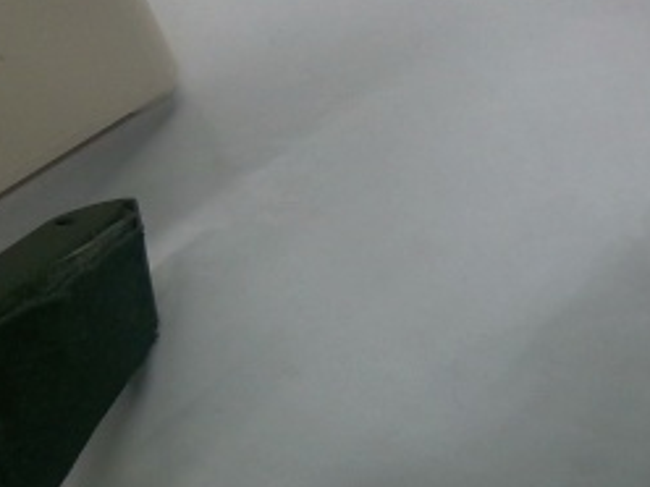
> Camera distance of point (572, 284)?
3.4 inches
> If I'm looking through this camera, how far away is point (494, 82)?
4.0 inches
> Give the 3D distance separating point (292, 435) and point (24, 147).
2.4 inches
> What's the as-the-crow-flies distance from point (74, 145) to point (300, 45)?
1.7 inches
> I'd like the distance from the camera to point (74, 145).
4.0 inches
